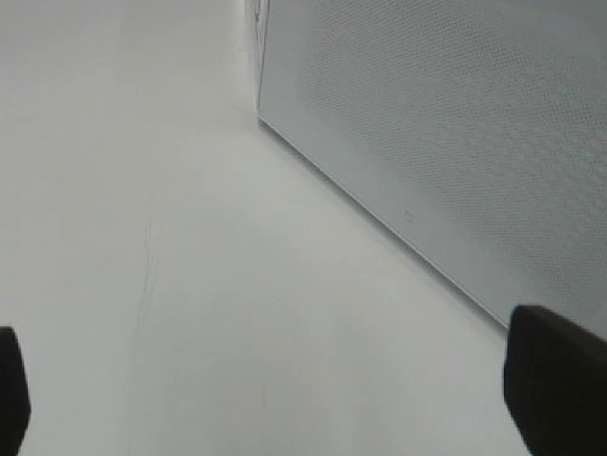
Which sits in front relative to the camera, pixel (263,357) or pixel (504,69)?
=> Pixel (504,69).
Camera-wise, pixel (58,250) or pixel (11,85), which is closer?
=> Pixel (58,250).
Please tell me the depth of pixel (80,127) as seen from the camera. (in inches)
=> 19.9 inches.
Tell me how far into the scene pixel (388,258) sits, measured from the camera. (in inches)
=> 17.8 inches.
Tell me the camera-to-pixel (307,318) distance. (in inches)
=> 16.1 inches.
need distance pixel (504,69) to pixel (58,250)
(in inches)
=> 12.4 inches.
